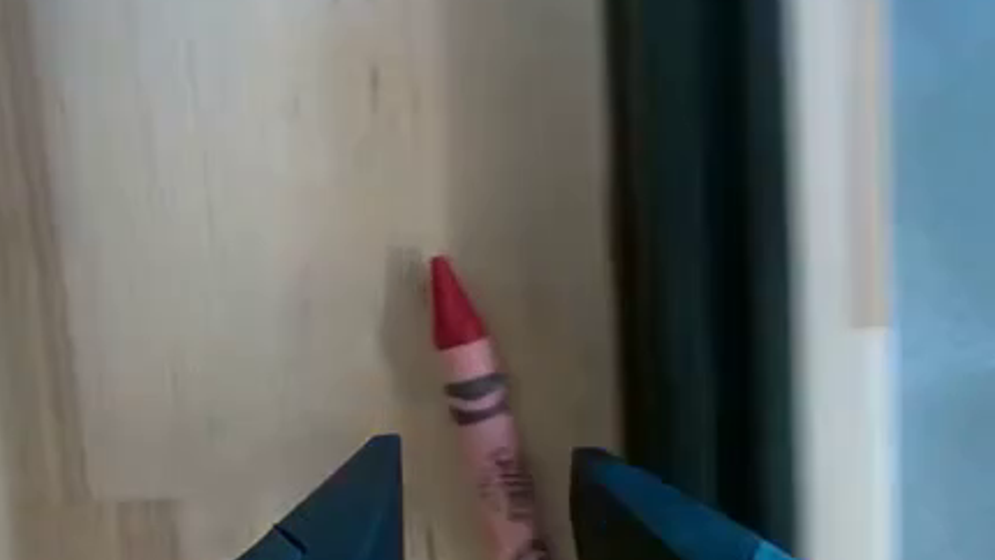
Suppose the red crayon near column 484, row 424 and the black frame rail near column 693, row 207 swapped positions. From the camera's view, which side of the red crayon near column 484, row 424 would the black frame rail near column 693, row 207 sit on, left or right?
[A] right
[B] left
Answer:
B
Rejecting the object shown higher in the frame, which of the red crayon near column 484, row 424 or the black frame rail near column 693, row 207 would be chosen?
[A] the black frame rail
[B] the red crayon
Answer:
B
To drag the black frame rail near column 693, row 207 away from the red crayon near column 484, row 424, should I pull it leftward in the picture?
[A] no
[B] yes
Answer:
A
